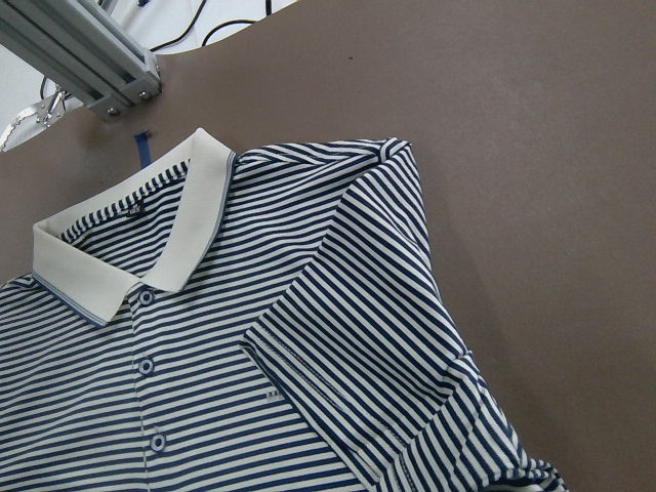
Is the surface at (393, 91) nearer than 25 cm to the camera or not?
no

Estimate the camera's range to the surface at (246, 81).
38.2 cm

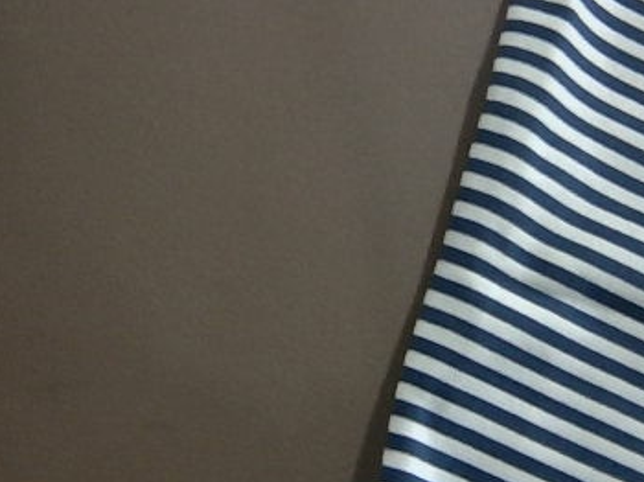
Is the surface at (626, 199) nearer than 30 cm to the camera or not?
yes

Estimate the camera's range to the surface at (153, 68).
17.2 cm

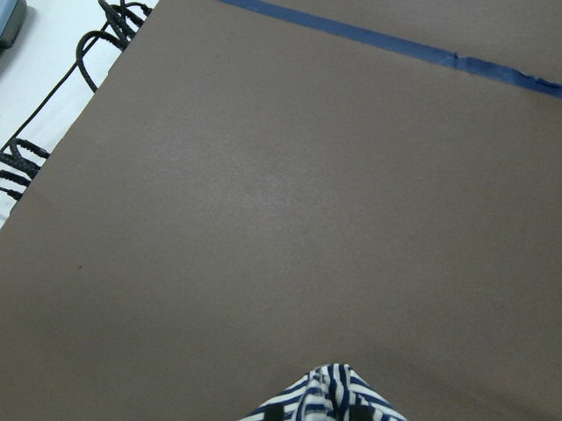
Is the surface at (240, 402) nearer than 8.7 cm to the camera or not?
no

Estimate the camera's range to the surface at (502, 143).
21.4 cm

